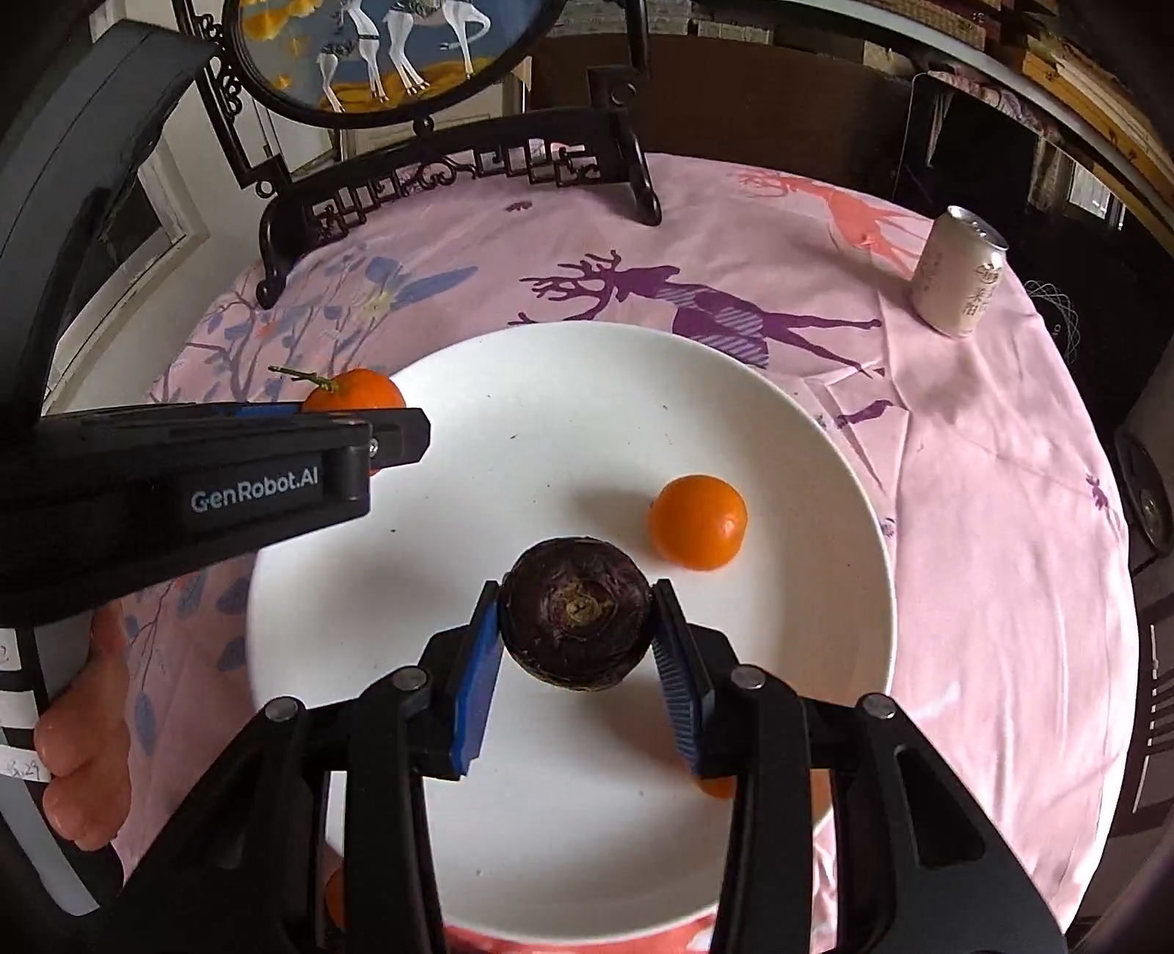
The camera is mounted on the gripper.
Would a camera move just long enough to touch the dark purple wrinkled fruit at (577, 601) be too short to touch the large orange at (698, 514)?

Yes.

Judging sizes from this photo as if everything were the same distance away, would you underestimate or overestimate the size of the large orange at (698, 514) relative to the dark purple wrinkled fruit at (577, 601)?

Underestimate.

